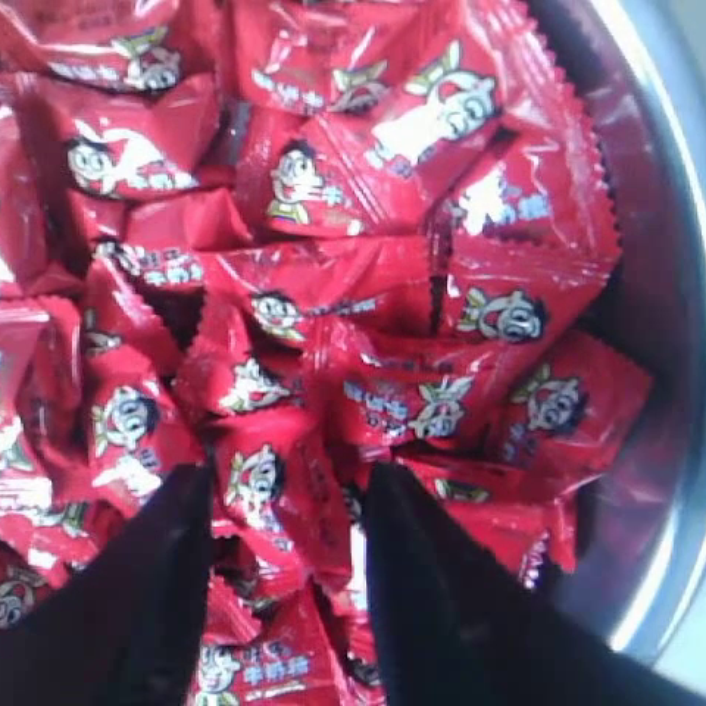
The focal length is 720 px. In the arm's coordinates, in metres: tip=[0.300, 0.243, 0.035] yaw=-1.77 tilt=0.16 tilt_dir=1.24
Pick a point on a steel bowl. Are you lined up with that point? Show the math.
Steel bowl: pixel (672, 309)
Going straight down, the gripper lands at: (308, 446)
Offset right in the picture ~ 0.061 m
Offset up in the picture ~ 0.033 m
Picture right, in the arm's axes = (cos(yaw), sin(yaw)) = (cos(-1.77), sin(-1.77)) = (-0.198, -0.980)
Picture up, in the arm's axes = (-sin(yaw), cos(yaw)) = (0.980, -0.198)
Move = offset right * picture right + offset up * picture up = 0.061 * (-0.198, -0.980) + 0.033 * (0.980, -0.198) = (0.020, -0.066) m
Target = tip + move = (0.300, 0.243) + (0.020, -0.066) = (0.320, 0.177) m
Length of the move = sqrt(0.020**2 + (-0.066)**2) = 0.069 m
Lined up (within 0.02 m)? 0.069 >= 0.02, so no
